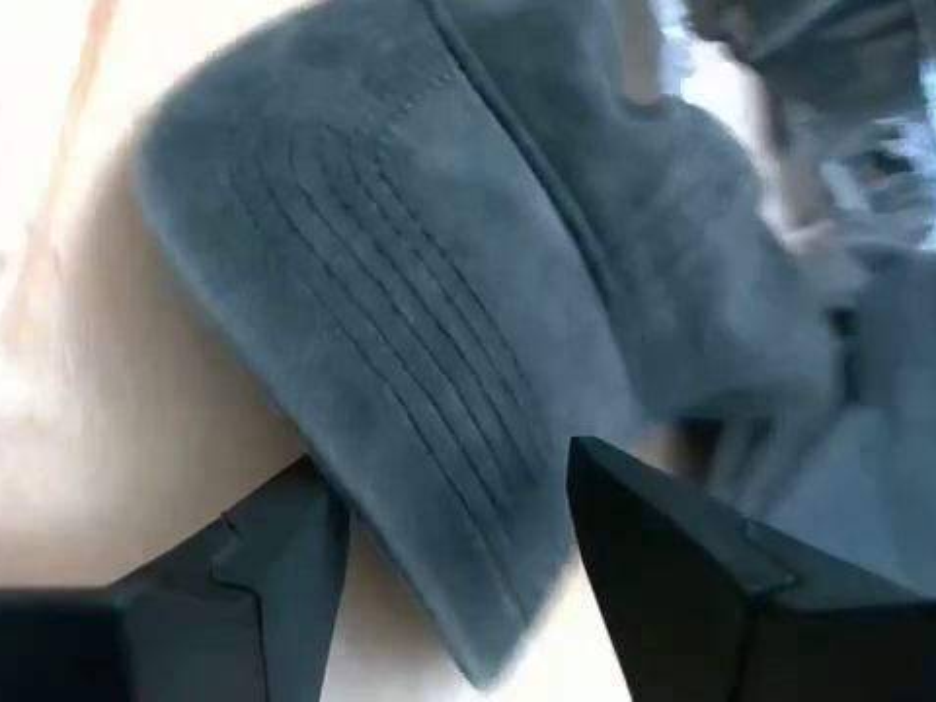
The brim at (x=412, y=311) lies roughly 1 in from the fingertips.
